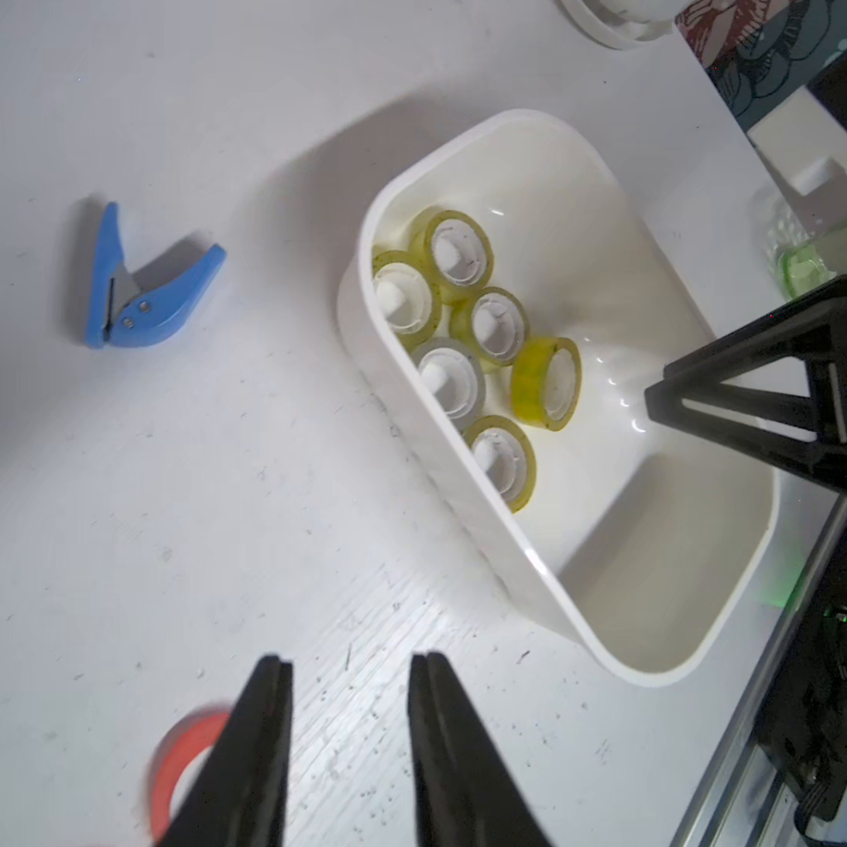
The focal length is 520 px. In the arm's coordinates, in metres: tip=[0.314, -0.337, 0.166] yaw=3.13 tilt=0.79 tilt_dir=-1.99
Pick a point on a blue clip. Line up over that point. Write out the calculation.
Blue clip: at (156, 315)
Spot straight below the gripper: (230, 580)
Offset right in the image ≈ -0.040 m
Offset up in the image ≈ 0.104 m
Image right, in the arm's axes = (cos(yaw), sin(yaw)) = (cos(3.13), sin(3.13)) = (-1.000, 0.012)
Image up, in the arm's axes = (-sin(yaw), cos(yaw)) = (-0.012, -1.000)
Move = offset right × image right + offset up × image up = -0.040 × (-1.000, 0.012) + 0.104 × (-0.012, -1.000) = (0.039, -0.104) m
Goal = tip + move = (0.314, -0.337) + (0.039, -0.104) = (0.353, -0.441) m
Length of the move = √(0.039² + (-0.104)²) = 0.111 m
Already lined up (within 0.02 m)? 0.111 ≥ 0.02, so no
